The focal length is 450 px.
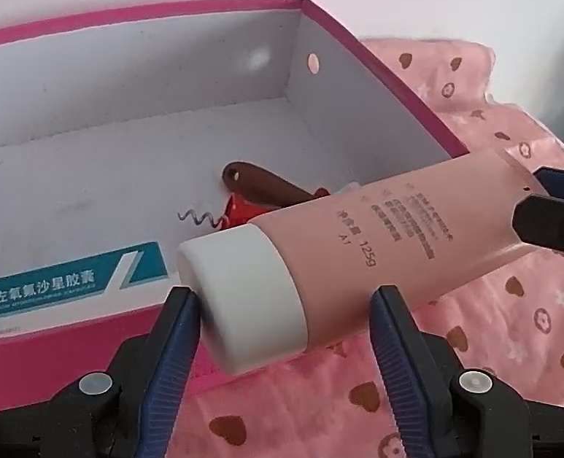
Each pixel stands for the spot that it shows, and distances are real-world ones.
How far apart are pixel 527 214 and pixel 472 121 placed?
0.360 m

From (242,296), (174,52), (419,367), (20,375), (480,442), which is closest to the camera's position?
(480,442)

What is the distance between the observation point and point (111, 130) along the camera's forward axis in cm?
35.0

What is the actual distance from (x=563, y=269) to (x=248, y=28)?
0.336 meters

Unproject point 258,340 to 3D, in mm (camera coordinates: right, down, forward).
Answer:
(-6, 29, 112)

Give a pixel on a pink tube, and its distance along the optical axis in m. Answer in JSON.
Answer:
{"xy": [394, 238], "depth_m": 0.136}

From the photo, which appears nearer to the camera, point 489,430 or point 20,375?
point 489,430

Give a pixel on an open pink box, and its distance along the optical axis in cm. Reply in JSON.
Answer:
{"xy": [138, 78], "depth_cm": 33.3}

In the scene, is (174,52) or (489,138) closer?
(174,52)

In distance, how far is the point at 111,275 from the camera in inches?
8.38

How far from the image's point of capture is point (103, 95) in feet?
1.082

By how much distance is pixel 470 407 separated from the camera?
7.2 cm

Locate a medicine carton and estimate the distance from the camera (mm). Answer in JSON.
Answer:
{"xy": [51, 289], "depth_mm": 201}

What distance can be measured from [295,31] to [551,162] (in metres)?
0.317

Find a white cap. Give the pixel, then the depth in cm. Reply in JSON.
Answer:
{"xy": [248, 297], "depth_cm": 11.2}

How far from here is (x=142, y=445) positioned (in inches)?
2.77

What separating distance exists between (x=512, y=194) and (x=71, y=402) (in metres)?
0.163

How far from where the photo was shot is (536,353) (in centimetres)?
27.2

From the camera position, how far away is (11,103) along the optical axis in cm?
29.3

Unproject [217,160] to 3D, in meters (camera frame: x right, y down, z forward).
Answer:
(-0.051, -0.054, 0.348)

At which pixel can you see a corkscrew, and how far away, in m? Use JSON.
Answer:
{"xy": [263, 191], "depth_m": 0.313}

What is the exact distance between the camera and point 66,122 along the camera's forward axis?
33.2 cm
